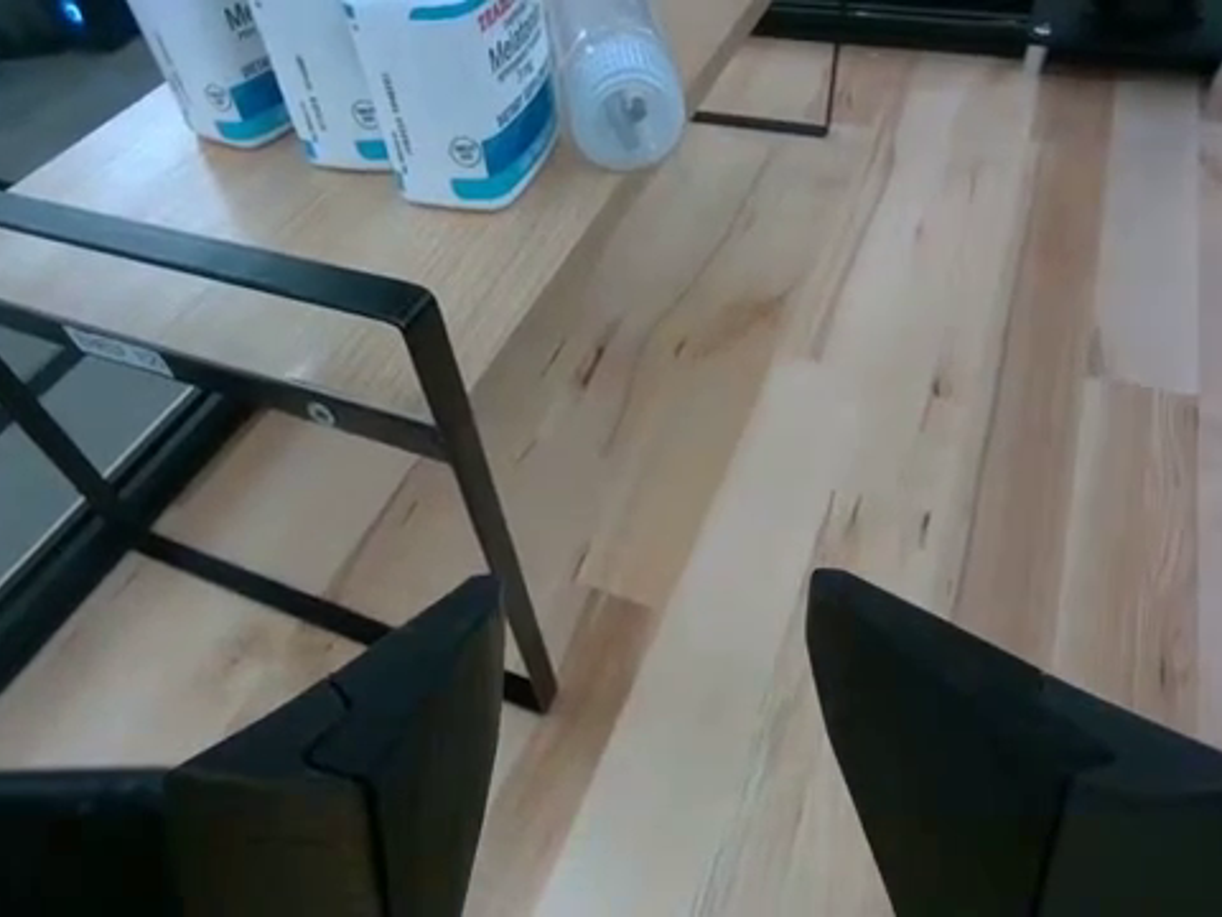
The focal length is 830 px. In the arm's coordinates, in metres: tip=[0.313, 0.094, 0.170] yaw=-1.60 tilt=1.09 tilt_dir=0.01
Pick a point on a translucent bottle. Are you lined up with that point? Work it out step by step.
Translucent bottle: at (617, 72)
Where the gripper would land if it went straight down: below the image
Gap right in the image: about 0.000 m
Gap up in the image: about 0.164 m
Image right, in the arm's axes = (cos(yaw), sin(yaw)) = (cos(-1.60), sin(-1.60)) = (-0.029, -1.000)
Image up, in the arm's axes = (-sin(yaw), cos(yaw)) = (1.000, -0.029)
Move = gap right * image right + gap up * image up = 0.000 * (-0.029, -1.000) + 0.164 * (1.000, -0.029) = (0.164, -0.005) m
Target = tip + move = (0.313, 0.094) + (0.164, -0.005) = (0.477, 0.089) m
Length of the move = sqrt(0.164^2 + (-0.005)^2) = 0.164 m
Lined up (within 0.02 m)? 0.164 >= 0.02, so no
